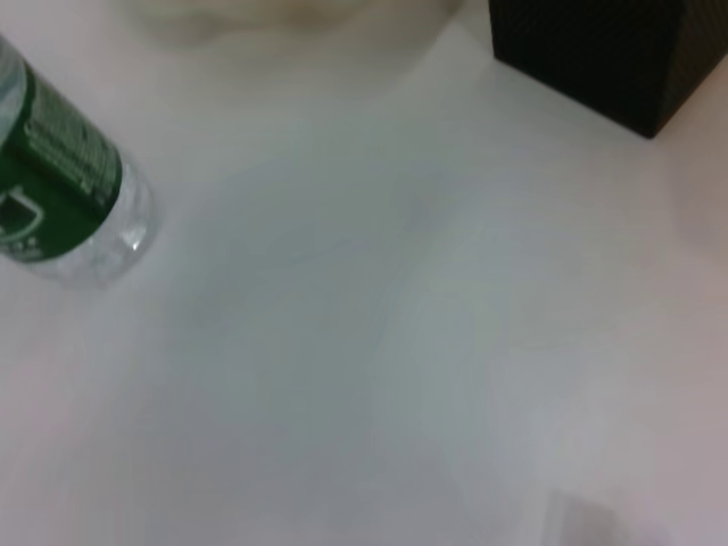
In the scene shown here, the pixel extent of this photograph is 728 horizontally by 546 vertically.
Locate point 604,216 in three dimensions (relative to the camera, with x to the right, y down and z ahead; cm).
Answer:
(8.0, -2.0, 23.9)

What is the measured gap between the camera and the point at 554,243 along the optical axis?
23.9 centimetres

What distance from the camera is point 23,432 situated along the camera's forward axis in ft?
0.850

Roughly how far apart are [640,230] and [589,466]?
3.20 inches

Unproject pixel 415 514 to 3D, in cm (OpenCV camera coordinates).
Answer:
(1.4, 7.5, 21.5)

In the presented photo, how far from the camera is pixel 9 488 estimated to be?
0.251 m

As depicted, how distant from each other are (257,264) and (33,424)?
102 millimetres

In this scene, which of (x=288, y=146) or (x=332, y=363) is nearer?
(x=332, y=363)

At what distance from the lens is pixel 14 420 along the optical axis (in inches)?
10.32

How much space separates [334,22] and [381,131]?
0.064 metres

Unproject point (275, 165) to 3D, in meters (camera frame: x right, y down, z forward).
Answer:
(-0.039, -0.045, 0.281)

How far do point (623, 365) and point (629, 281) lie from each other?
2.9 cm

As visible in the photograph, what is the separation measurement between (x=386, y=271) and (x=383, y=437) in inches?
2.35

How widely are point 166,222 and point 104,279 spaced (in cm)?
3.3

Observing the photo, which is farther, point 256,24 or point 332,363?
point 256,24

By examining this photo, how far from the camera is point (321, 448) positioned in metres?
0.230

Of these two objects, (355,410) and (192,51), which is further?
(192,51)

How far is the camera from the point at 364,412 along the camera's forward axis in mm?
231

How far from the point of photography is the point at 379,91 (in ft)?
0.932

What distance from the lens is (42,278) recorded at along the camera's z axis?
286 mm

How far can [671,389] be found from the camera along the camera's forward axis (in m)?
0.212
